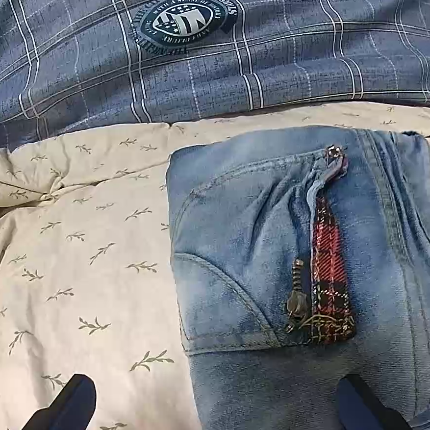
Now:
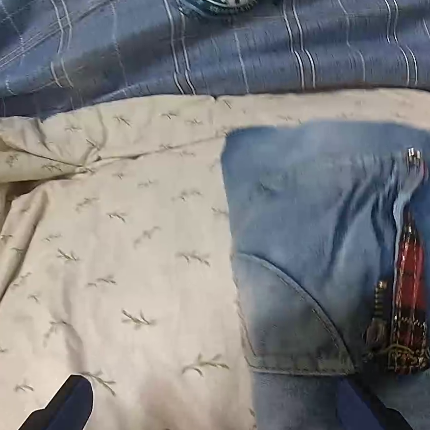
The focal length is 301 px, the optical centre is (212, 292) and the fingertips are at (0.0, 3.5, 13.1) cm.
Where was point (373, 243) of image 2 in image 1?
[290, 227]
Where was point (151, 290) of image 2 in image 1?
[105, 299]
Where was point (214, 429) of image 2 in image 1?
[162, 420]
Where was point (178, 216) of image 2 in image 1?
[130, 233]
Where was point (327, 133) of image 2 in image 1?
[256, 141]
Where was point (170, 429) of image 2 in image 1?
[122, 423]
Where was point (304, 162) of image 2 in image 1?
[231, 168]
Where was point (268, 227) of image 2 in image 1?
[197, 227]
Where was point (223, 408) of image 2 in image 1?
[170, 399]
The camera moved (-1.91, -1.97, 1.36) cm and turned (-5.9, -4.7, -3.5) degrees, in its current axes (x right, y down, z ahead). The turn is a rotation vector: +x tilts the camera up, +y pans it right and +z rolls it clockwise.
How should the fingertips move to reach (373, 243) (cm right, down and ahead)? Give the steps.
Match in image 1: (290, 227)
Lens distortion: too large to triangulate
Depth by eye ≈ 11.4 cm
Right of the camera ≈ 6.9 cm
Down from the camera ≈ -2.1 cm
Offset = (right, down, depth) − fingertips = (6.9, -2.1, 11.4) − (0.0, 3.5, 13.1) = (6.9, -5.6, -1.7) cm
Between the fingers? no
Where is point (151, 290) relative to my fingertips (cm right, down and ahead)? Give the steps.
Match in image 1: (105, 299)
Lens distortion: small
With the camera's turn undone = (105, 299) rotated by (5.9, 4.7, 3.5) degrees = (132, 262)
Parallax in y = 262 − 290 = -28 px
Pixels from centre = 262 − 292 = -30 px
Depth = (focal length × move down − pixels from centre × move ahead) / parallax = (301 × (-1.97) − (-30) × 1.36) / (-28) = (-592.97 − (-40.8)) / (-28) = -552.17 / (-28) = 19.7 cm
Right of the camera = (x − centre x) × depth / focal length = (151 − 212) × 19.7 / 301 = -4.0 cm
Down from the camera = (y − centre y) × depth / focal length = (290 − 292) × 19.7 / 301 = -0.1 cm
Offset = (right, down, depth) − fingertips = (-4.0, -0.1, 19.7) − (0.0, 3.5, 13.1) = (-4.0, -3.6, 6.6) cm
Between the fingers? no
